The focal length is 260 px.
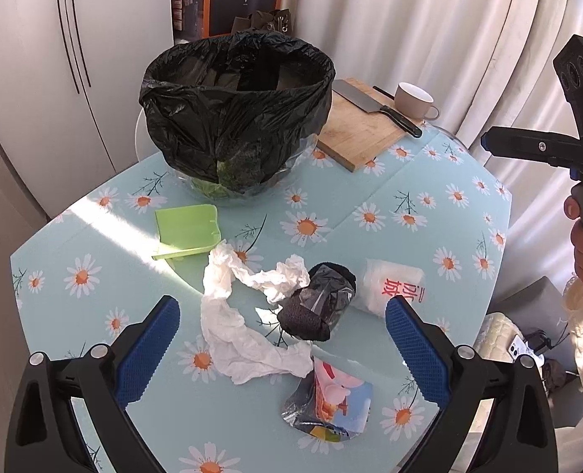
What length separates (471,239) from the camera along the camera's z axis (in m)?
0.395

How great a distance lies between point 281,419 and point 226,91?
0.323 meters

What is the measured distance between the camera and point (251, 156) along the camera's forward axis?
0.250 metres

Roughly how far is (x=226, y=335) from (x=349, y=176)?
32.0 cm

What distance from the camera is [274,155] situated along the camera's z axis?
256mm

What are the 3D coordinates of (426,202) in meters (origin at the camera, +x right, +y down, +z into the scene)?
(0.248, -0.059, 0.423)

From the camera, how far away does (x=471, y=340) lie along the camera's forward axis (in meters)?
0.292

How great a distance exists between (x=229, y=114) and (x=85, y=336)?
0.309m

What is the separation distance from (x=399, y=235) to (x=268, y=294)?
22.9cm

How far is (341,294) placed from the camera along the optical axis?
0.241 m

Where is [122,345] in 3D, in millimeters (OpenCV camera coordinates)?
(-58, 39, 69)

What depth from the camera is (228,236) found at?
0.332 m

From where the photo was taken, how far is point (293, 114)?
226 millimetres

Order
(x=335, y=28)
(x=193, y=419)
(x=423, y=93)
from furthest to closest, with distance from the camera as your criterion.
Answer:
(x=335, y=28)
(x=423, y=93)
(x=193, y=419)

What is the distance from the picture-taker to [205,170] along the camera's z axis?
26.1cm

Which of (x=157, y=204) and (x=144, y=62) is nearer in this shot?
(x=157, y=204)

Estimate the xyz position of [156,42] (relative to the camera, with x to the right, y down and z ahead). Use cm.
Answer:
(-64.4, -92.9, 83.9)

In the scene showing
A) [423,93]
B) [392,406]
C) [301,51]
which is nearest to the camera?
[392,406]

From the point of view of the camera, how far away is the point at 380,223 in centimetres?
38.0

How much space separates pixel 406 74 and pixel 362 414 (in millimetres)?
1040

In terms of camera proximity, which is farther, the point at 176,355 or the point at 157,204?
the point at 157,204

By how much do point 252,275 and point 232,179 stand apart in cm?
10.8

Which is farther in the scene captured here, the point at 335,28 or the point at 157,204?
the point at 335,28
